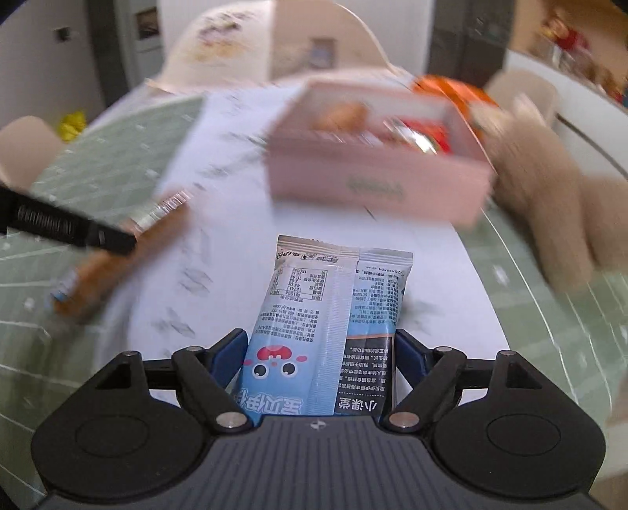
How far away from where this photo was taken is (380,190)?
0.240m

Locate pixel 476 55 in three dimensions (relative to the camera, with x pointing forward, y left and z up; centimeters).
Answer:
(112.5, -87.2, 115.6)

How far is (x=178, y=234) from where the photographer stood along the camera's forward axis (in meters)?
0.237

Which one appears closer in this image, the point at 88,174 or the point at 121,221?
the point at 121,221

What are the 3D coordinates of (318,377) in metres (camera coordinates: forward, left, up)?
(0.113, 0.000, -0.046)

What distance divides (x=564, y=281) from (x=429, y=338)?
5.53 inches

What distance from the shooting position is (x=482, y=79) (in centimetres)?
116.4

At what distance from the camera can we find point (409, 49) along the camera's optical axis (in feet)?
5.199

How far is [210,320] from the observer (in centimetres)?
18.4

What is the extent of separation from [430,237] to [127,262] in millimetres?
254

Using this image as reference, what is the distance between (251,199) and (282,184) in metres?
0.035

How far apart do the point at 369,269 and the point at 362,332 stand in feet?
0.112

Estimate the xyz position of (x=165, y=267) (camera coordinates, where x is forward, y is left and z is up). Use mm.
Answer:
(212, 122, -2)

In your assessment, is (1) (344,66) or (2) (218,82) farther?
(1) (344,66)

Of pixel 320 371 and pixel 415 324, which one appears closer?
pixel 320 371

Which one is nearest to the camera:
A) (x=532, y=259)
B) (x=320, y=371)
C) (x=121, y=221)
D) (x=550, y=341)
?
(x=320, y=371)

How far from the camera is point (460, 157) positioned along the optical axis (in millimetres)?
285

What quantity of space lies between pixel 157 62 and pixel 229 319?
4.249m

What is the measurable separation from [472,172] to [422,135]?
0.113 metres

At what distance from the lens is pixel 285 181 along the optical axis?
25.3cm

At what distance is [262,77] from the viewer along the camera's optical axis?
20.50 inches

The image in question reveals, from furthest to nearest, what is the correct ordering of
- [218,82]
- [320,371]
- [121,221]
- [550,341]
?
[218,82], [121,221], [550,341], [320,371]

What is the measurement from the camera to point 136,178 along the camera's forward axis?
304 millimetres
